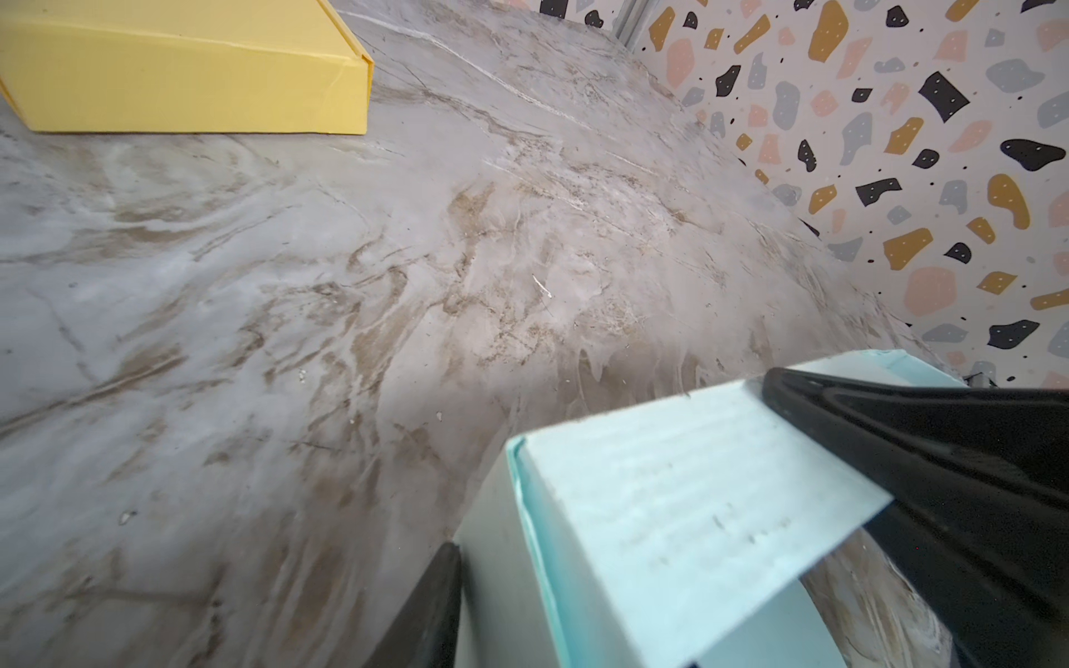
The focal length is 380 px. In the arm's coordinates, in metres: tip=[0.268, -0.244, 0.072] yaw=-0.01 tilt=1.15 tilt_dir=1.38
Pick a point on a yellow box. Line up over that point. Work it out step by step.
Yellow box: pixel (106, 65)
Going straight down, the gripper lands at: (524, 568)
Error right in the image ≈ -0.181 m
Error up in the image ≈ 0.174 m
Image right, in the arm's axes = (cos(yaw), sin(yaw)) = (cos(-0.01), sin(-0.01)) = (1.000, -0.010)
Image up, in the arm's axes = (-sin(yaw), cos(yaw)) = (0.010, 1.000)
Move = error right * image right + error up * image up = -0.181 * (1.000, -0.010) + 0.174 * (0.010, 1.000) = (-0.179, 0.176) m
Goal = tip + move = (0.268, -0.244) + (-0.179, 0.176) = (0.089, -0.068) m
Length of the move = sqrt((-0.179)^2 + 0.176^2) = 0.251 m
Lined up to begin with (within 0.02 m)? 0.251 >= 0.02, so no
